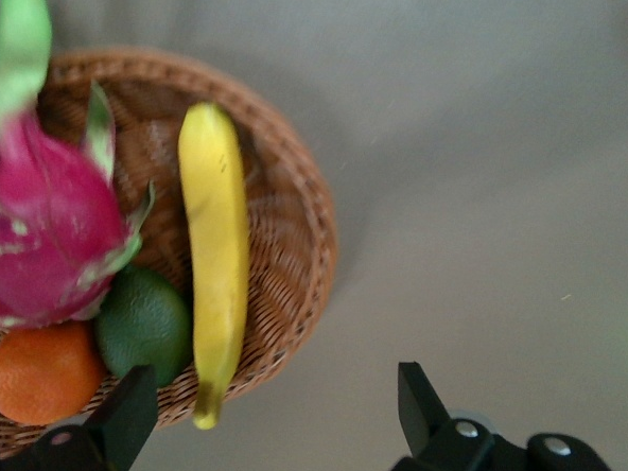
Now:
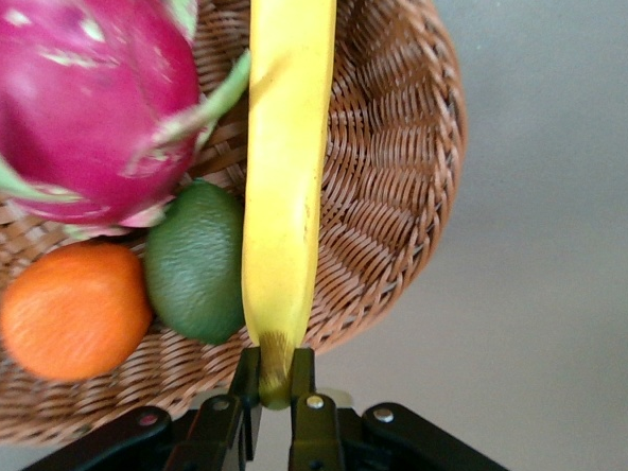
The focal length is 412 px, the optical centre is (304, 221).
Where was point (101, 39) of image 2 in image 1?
[26, 233]
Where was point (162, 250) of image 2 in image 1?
[102, 331]
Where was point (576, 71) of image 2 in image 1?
[465, 152]
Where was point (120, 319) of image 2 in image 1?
[73, 382]
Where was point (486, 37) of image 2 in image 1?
[383, 126]
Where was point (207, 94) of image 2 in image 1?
[137, 190]
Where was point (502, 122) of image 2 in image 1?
[398, 196]
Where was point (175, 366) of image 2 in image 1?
hidden
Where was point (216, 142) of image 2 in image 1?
[149, 227]
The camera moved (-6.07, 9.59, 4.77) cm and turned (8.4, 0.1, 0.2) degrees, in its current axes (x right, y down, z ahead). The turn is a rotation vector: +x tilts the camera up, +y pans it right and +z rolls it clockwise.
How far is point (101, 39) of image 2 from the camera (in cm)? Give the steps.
Same point in image 1: (26, 233)
Lens distortion: small
Corrected for the turn = (26, 233) rotated by (-8.4, -0.1, -0.2) degrees = (21, 295)
Disparity in y = 295 - 39 = 256 px
Pixels from centre = 295 - 221 = 74 px
Depth = (focal length * move down - pixels from centre * move ahead) / disparity = (412 * 9.59 - 74 * 4.77) / 256 = (3951.08 - 352.98) / 256 = 3598.1 / 256 = 14.1 cm
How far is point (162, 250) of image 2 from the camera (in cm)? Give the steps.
Same point in image 1: (102, 331)
Lens distortion: small
Corrected for the turn = (102, 331) rotated by (-8.4, -0.1, -0.2) degrees = (91, 400)
Disparity in y = 400 - 250 = 150 px
Pixels from centre = 400 - 221 = 179 px
Depth = (focal length * move down - pixels from centre * move ahead) / disparity = (412 * 9.59 - 179 * 4.77) / 150 = (3951.08 - 853.83) / 150 = 3097.25 / 150 = 20.6 cm
